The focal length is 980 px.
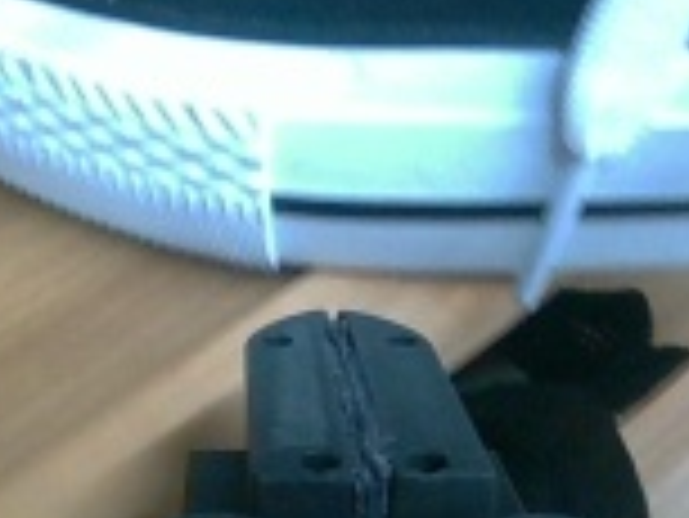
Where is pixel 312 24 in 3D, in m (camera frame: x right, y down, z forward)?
(-0.004, -0.029, 0.125)

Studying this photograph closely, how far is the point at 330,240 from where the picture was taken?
131 millimetres

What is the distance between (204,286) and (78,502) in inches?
1.48

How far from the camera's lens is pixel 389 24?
0.124m

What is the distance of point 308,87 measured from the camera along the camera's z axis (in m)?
0.123

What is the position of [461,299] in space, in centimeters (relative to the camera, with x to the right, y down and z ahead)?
(1.5, 0.6, 12.9)

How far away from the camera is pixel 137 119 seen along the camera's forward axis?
128 mm

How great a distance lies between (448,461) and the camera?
0.248 feet

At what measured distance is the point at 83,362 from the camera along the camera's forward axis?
129mm

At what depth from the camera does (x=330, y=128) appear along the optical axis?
4.85 inches

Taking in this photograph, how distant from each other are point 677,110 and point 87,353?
3.12 inches

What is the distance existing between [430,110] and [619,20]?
23mm

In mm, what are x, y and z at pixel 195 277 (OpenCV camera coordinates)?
(-21, 3, 139)

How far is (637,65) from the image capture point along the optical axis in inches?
4.61

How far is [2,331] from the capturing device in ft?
0.441
